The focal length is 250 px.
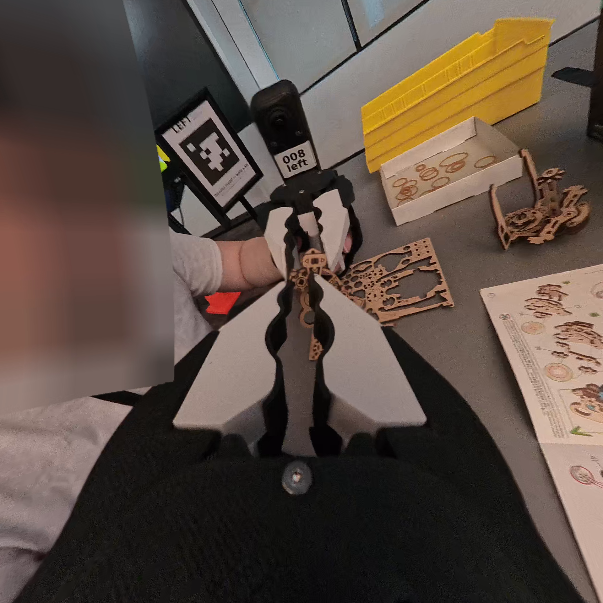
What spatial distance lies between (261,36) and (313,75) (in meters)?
0.525

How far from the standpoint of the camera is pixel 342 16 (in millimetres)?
2053

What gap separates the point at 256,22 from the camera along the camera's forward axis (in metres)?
2.158

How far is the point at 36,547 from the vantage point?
215 mm

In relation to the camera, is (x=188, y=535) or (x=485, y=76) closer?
(x=188, y=535)

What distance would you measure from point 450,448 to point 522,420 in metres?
0.201

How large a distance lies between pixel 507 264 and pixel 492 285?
3.2cm

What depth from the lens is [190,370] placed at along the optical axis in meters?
0.079

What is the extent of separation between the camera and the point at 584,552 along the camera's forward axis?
5.70 inches

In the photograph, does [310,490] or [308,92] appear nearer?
[310,490]

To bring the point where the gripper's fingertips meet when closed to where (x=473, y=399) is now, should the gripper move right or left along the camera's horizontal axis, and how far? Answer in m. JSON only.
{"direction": "right", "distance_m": 0.151}

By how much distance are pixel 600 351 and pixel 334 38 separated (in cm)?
300.3

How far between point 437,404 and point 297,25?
10.258ft

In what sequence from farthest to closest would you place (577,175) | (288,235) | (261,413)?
(577,175)
(288,235)
(261,413)

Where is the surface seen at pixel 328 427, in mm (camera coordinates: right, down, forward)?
(28, 135, 270)

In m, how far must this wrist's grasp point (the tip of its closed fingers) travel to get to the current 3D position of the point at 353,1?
3.008

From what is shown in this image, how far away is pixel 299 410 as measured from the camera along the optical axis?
303 mm

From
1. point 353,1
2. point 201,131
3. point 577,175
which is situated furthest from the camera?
point 353,1

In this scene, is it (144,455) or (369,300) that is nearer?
(144,455)

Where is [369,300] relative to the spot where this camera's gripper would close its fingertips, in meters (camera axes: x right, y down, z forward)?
(0.096, 0.011, 0.196)

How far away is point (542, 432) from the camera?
18.1 cm

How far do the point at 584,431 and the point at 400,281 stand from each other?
0.217m

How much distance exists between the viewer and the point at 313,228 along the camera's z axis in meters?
0.263

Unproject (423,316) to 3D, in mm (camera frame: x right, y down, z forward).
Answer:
(141, 18, 294)

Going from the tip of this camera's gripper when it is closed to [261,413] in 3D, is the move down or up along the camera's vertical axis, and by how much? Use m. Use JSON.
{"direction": "down", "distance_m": 0.044}

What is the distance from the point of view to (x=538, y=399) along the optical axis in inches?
7.33

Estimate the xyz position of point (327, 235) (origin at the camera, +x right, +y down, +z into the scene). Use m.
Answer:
(0.019, -0.050, 0.192)
